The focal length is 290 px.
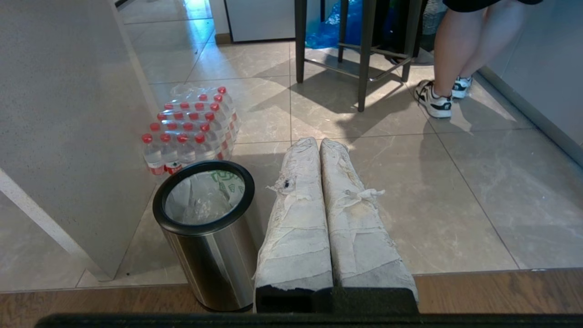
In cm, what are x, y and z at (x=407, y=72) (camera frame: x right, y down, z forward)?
(61.0, -49.3, 155.4)

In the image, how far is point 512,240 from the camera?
33.76 inches

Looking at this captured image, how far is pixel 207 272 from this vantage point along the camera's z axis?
24.10 inches

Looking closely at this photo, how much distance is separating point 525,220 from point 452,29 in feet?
2.27

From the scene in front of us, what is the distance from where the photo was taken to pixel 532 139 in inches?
46.69

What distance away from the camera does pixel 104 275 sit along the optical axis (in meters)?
0.81

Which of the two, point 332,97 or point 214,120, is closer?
point 214,120

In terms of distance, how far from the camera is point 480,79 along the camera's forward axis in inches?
61.41

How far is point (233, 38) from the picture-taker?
2162 millimetres

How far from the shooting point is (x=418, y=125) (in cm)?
129.0

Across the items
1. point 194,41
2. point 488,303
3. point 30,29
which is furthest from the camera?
point 194,41

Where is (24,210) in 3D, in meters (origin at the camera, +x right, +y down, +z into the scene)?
(-0.561, 0.094, 0.608)

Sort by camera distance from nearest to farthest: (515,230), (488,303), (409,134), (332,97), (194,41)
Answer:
(488,303)
(515,230)
(409,134)
(332,97)
(194,41)

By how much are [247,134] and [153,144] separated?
0.43 m

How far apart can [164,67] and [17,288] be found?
4.826 feet

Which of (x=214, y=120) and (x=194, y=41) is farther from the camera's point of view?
(x=194, y=41)

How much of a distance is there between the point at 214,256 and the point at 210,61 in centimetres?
165.4

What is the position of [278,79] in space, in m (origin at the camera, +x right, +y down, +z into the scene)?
(-0.082, -0.489, 1.678)

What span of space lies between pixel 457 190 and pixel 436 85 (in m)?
0.51

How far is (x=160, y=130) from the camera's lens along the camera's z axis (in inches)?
39.48

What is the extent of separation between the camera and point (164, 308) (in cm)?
77.0

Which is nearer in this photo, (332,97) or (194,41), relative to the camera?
(332,97)

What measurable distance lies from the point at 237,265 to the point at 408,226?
1.823ft
